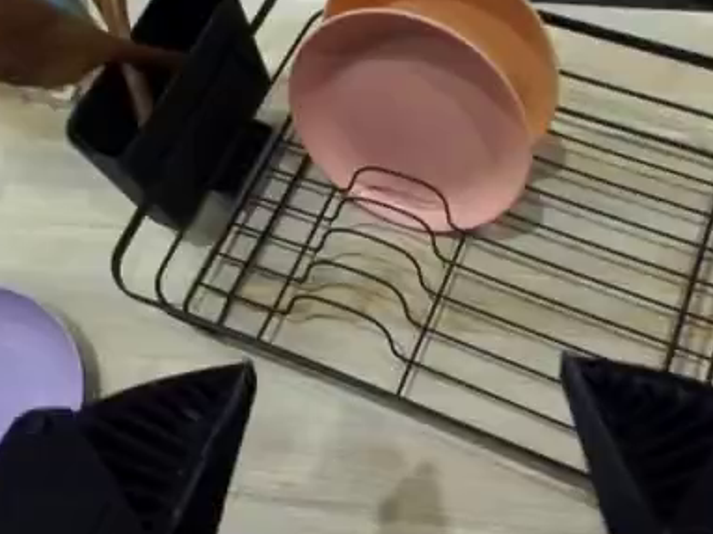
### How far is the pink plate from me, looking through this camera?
Around 18 inches.

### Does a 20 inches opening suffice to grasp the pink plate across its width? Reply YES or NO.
YES.

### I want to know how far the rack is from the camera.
Around 20 inches.

